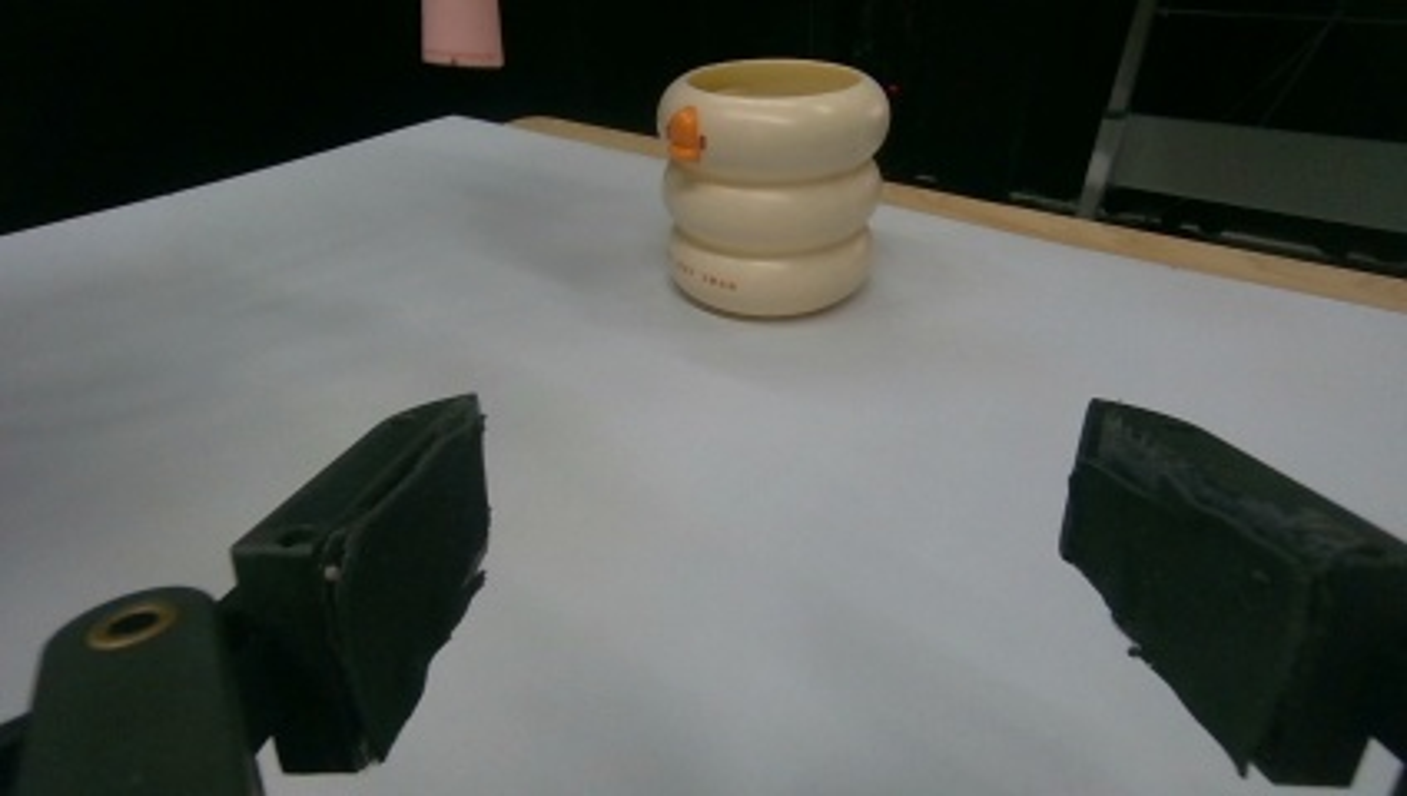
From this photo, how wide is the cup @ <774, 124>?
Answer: 0.097m.
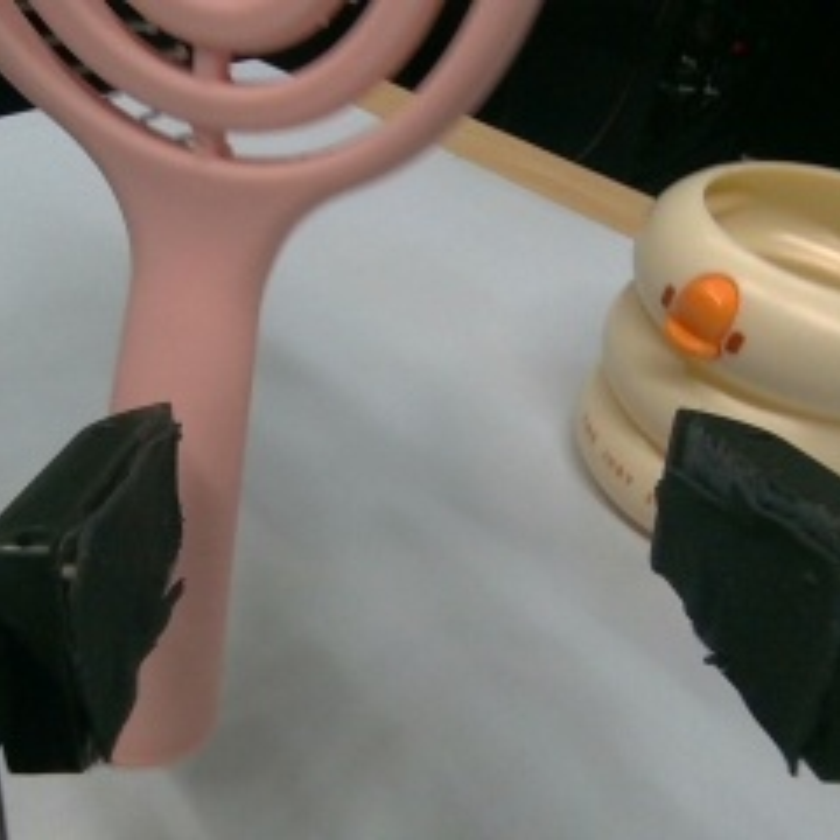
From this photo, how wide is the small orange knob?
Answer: 0.016m.
